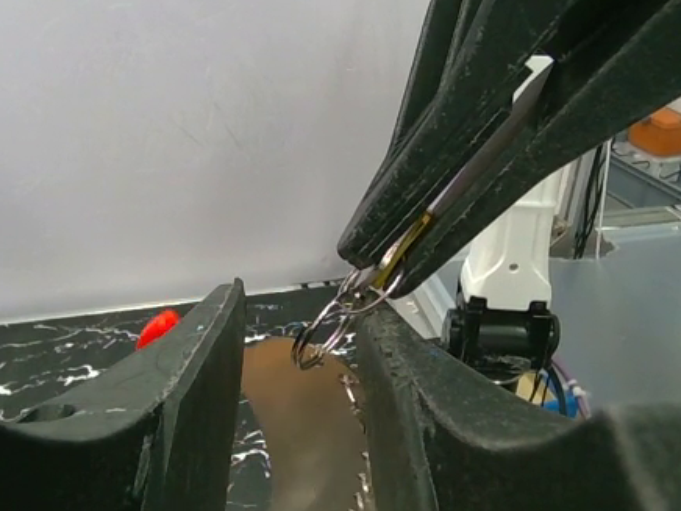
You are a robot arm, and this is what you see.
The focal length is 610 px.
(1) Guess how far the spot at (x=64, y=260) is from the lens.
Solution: Around 28.0 inches.
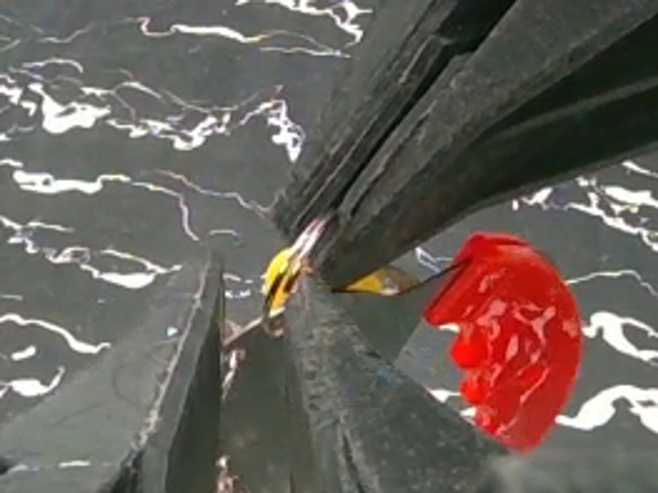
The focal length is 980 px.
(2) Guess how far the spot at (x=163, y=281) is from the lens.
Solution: Around 19.8 inches.
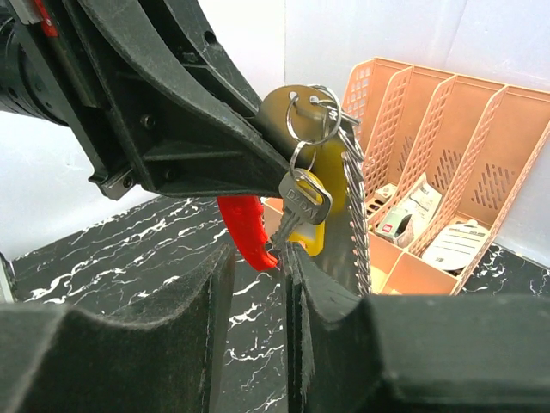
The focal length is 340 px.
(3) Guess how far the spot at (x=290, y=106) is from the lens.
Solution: Around 5.5 inches.
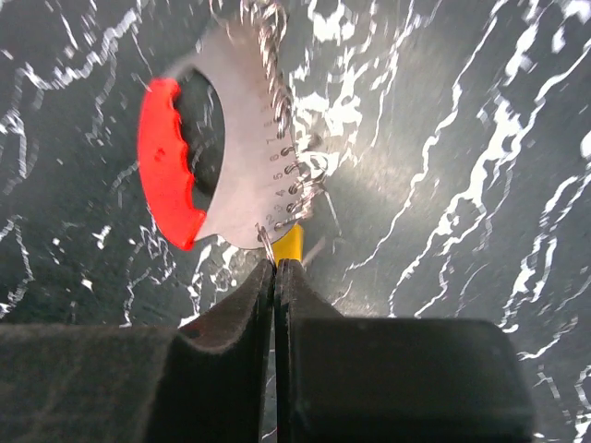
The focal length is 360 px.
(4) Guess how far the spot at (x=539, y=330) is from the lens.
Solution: Around 9.6 inches.
